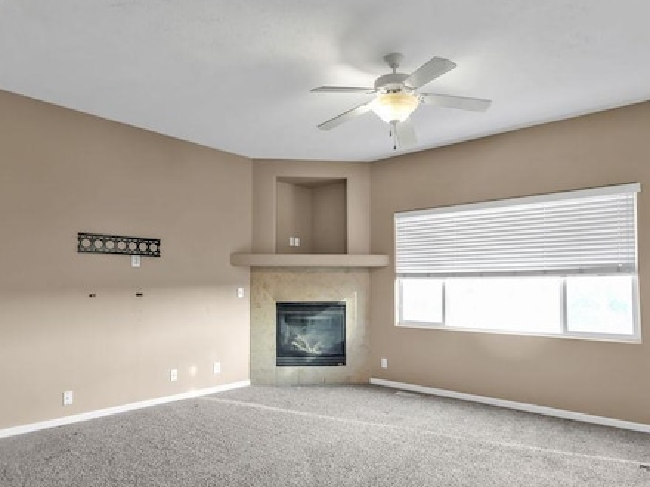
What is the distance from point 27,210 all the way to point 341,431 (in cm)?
320

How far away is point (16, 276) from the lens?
12.9 feet

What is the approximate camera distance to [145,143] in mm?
4893

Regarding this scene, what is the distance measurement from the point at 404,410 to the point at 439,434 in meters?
0.71

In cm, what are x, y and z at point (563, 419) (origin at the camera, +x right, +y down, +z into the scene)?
(216, 160, 412)

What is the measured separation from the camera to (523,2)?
2558 mm

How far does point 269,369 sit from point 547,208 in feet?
11.8

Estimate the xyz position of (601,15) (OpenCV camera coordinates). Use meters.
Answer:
(1.58, -1.30, 2.67)

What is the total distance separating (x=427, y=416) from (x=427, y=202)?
234 cm

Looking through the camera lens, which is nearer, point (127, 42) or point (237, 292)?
point (127, 42)

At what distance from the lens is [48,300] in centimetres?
411

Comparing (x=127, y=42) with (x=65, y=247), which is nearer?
(x=127, y=42)

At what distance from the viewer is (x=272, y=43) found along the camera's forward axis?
305 cm

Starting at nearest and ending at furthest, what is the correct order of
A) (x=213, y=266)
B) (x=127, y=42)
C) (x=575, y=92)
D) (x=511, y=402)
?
(x=127, y=42)
(x=575, y=92)
(x=511, y=402)
(x=213, y=266)

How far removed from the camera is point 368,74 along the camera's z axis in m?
3.46

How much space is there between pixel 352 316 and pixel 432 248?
4.33ft

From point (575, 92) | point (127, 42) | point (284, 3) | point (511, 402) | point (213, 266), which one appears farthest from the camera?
point (213, 266)

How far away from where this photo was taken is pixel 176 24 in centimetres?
288

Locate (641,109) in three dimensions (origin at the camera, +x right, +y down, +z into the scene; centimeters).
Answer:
(268, -113, 391)

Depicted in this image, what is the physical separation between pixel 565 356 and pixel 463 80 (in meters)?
2.65

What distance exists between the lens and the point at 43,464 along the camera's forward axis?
3.22 metres

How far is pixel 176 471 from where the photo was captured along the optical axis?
307 cm

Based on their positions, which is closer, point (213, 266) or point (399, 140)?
point (399, 140)
